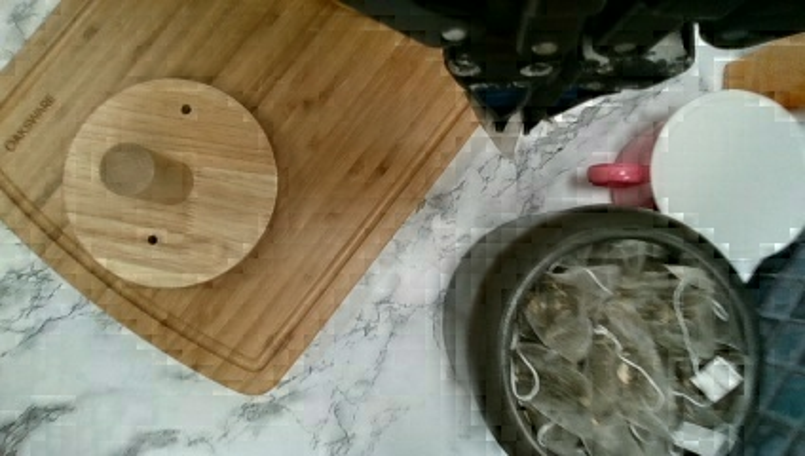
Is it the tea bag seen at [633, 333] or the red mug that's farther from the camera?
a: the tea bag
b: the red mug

b

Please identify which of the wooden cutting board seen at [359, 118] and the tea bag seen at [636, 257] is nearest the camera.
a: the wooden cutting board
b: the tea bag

b

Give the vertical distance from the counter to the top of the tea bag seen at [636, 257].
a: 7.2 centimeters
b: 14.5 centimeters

b

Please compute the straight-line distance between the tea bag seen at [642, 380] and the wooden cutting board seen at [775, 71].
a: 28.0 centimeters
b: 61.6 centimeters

a

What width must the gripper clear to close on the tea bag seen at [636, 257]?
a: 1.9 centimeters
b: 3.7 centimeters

a

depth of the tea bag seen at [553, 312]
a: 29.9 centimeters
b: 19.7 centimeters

a

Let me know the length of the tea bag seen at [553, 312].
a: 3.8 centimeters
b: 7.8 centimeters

a

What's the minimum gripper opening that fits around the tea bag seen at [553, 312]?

2.5 centimeters

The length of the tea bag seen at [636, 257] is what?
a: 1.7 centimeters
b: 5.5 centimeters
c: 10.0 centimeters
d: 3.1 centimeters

d

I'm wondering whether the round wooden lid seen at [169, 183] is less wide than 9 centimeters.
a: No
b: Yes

a

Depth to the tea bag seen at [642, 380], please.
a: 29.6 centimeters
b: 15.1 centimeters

a

